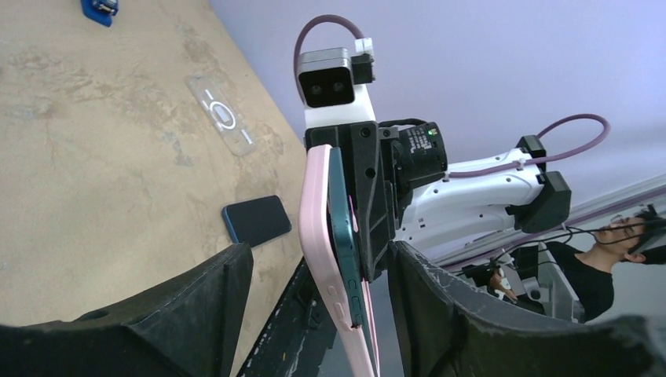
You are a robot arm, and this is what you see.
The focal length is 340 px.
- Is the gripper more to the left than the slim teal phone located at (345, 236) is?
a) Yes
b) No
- a
